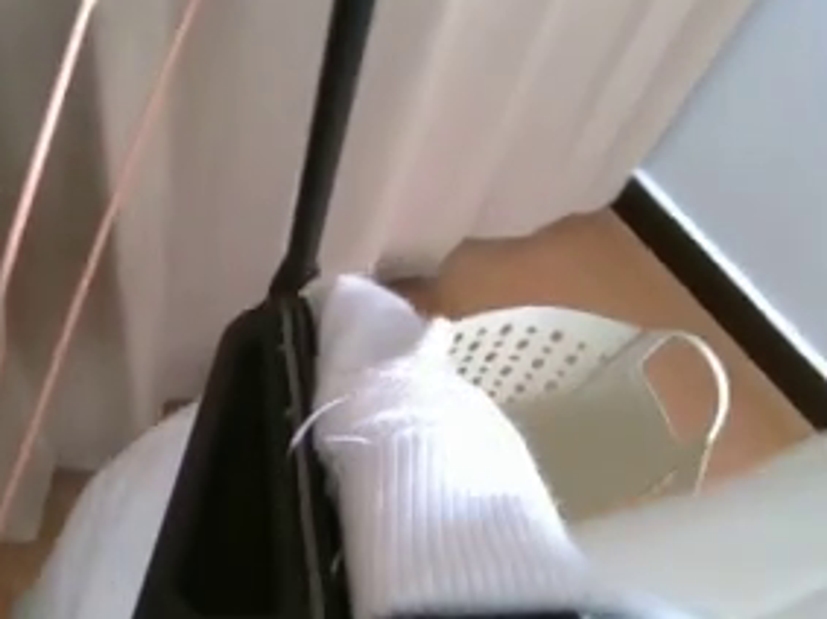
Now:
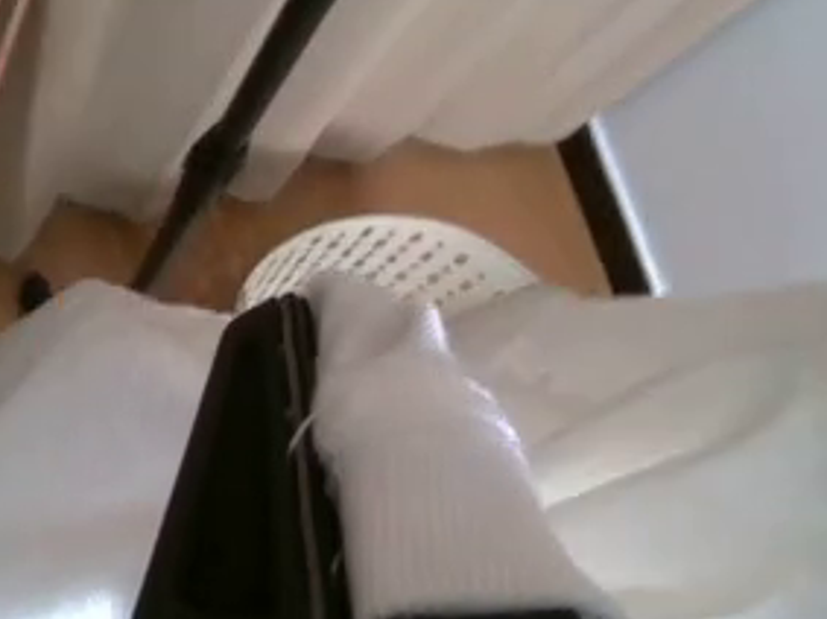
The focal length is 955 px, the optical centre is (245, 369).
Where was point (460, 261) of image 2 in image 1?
[556, 338]
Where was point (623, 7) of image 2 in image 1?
[623, 60]
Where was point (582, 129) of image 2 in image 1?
[630, 184]
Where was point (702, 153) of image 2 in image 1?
[753, 165]
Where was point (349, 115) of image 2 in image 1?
[398, 235]
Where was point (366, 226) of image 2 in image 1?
[455, 333]
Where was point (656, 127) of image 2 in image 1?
[698, 157]
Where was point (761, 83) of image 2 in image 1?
[783, 82]
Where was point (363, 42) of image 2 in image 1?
[393, 168]
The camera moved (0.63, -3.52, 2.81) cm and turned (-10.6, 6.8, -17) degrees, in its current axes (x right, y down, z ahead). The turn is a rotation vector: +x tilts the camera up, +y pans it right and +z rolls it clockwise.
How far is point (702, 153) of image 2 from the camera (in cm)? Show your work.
In image 1: (753, 165)
Lens distortion: small
With the camera's turn undone = (753, 165) rotated by (10.6, -6.8, 17) degrees = (696, 134)
Shift in y = 134 - 153 = -19 px
Pixels from centre = 134 - 369 = -235 px
Depth = (focal length * move down - pixels from centre * move ahead) / shift = (955 * (-3.52) - (-235) * 2.81) / (-19) = (-3361.6 - (-660.35)) / (-19) = -2701.25 / (-19) = 142.2 cm
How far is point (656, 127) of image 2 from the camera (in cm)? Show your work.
In image 1: (698, 157)
Lens distortion: small
With the camera's turn undone = (698, 157) rotated by (10.6, -6.8, 17) degrees = (651, 109)
Shift in y = 109 - 127 = -18 px
Pixels from centre = 109 - 369 = -260 px
Depth = (focal length * move down - pixels from centre * move ahead) / shift = (955 * (-3.52) - (-260) * 2.81) / (-18) = (-3361.6 - (-730.6)) / (-18) = -2631 / (-18) = 146.2 cm
